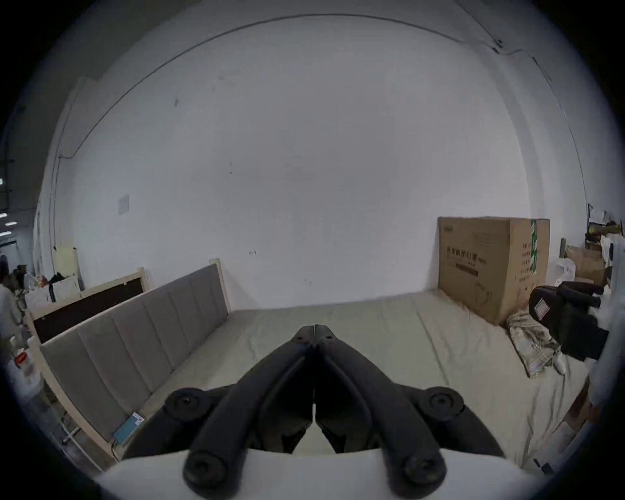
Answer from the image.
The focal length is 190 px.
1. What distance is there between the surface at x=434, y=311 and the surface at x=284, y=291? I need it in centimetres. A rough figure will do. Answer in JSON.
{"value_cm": 92}
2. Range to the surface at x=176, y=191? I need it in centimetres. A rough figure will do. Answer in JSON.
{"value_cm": 111}
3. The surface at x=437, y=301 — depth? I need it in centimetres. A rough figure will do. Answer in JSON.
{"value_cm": 93}
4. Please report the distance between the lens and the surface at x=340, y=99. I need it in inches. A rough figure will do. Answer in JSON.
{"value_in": 37}
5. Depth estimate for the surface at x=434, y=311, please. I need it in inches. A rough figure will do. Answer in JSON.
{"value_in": 33}
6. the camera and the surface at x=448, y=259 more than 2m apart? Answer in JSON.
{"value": false}
